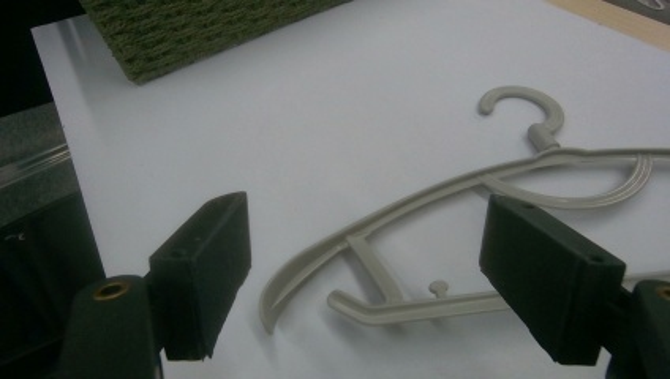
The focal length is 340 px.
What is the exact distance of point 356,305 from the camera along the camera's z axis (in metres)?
0.185

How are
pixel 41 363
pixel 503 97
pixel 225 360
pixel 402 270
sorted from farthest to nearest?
1. pixel 503 97
2. pixel 41 363
3. pixel 402 270
4. pixel 225 360

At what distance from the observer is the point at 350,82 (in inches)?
12.62

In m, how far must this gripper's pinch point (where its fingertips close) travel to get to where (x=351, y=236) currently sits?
0.106

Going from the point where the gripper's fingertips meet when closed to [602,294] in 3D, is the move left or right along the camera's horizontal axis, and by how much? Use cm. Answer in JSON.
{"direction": "right", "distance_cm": 4.4}

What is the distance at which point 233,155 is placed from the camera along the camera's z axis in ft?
0.900

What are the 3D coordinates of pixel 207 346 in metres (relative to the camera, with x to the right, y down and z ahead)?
(-0.027, 0.034, 0.074)

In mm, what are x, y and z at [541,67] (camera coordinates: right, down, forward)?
(194, -115, 320)

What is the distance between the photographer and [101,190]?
261 mm

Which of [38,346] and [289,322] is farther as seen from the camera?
[38,346]

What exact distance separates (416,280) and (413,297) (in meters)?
0.011

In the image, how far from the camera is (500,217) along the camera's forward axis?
91 mm

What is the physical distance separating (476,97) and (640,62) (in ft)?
0.537

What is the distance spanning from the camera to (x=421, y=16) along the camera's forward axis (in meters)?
0.384

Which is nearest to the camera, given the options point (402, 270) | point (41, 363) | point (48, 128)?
point (402, 270)

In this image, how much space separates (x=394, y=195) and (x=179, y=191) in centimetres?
15.9

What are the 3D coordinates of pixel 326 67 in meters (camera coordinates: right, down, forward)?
(-0.008, -0.120, 0.336)

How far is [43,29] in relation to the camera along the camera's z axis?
40.1 centimetres

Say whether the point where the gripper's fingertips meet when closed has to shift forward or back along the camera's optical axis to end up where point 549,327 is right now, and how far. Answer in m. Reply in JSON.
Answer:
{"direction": "back", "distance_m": 0.037}

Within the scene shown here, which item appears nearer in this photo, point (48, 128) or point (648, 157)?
point (648, 157)

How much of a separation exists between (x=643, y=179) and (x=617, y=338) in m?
0.234

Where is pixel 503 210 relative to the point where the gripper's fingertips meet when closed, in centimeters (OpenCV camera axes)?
(3.6, -0.1, -2.2)

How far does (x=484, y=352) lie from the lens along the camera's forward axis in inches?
7.14

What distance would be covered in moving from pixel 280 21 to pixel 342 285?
303mm

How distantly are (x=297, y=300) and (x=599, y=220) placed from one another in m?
0.201

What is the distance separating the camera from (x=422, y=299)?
0.658 feet

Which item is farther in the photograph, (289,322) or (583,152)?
(583,152)
